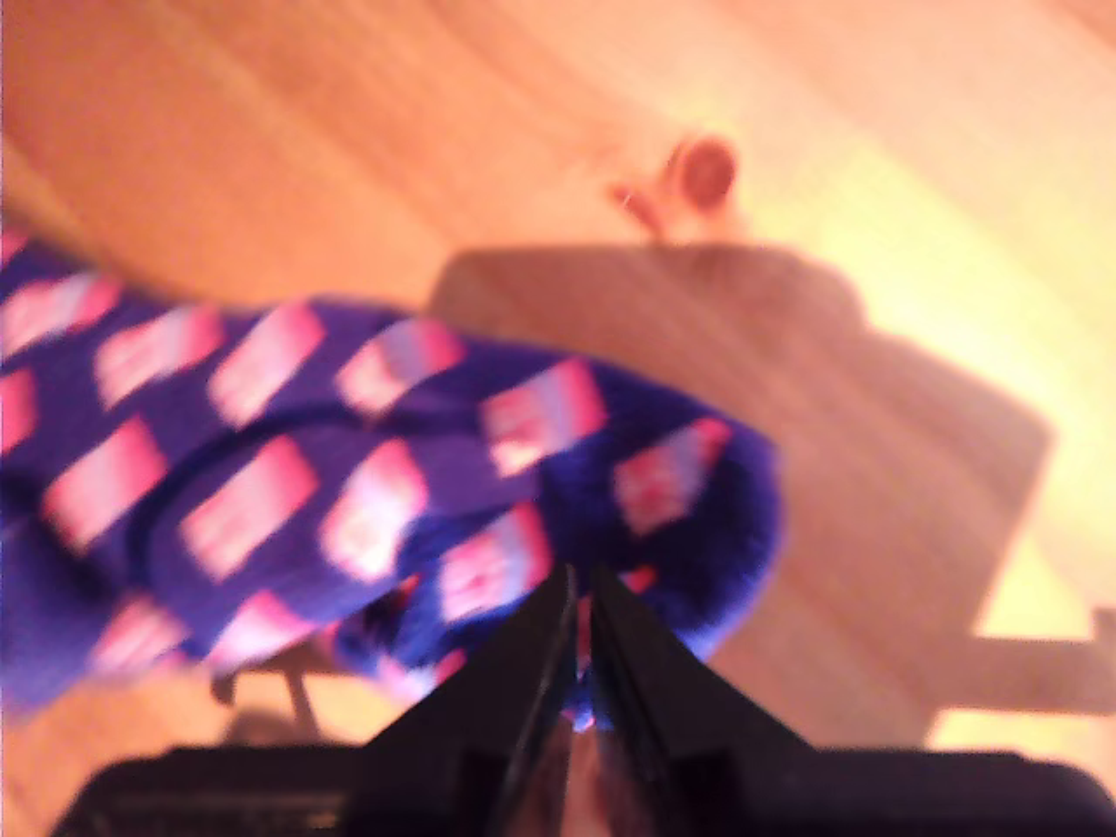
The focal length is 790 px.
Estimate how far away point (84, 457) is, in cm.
15.3
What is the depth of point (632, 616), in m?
0.108
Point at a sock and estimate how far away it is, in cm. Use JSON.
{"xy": [351, 471], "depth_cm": 14.1}
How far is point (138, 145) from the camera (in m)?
0.195
